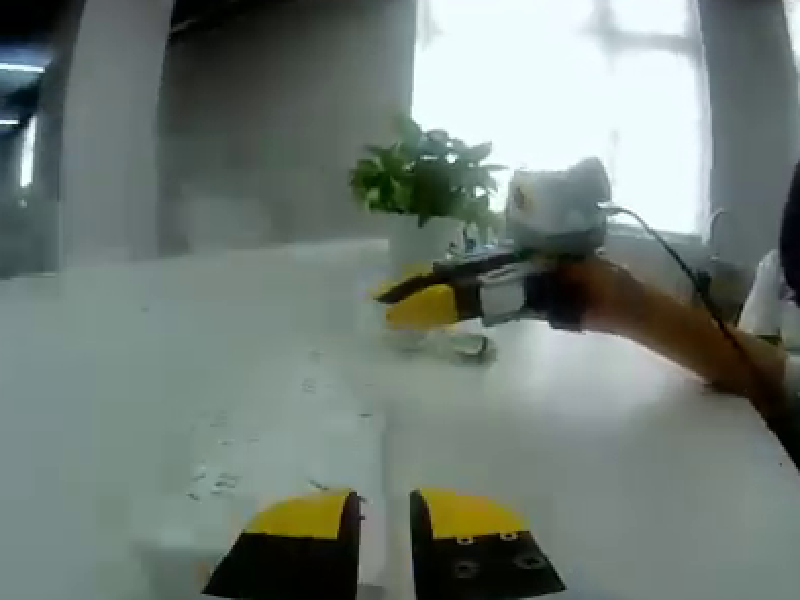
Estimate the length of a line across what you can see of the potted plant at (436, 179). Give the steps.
Actual size ≈ 30.1 cm
Opposite edges: (373, 211), (488, 154)
Apparent size = √((488 − 373)² + (211 − 154)²) = 128 px
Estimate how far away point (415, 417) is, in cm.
29.0
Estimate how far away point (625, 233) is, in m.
1.97
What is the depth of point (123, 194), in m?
2.50
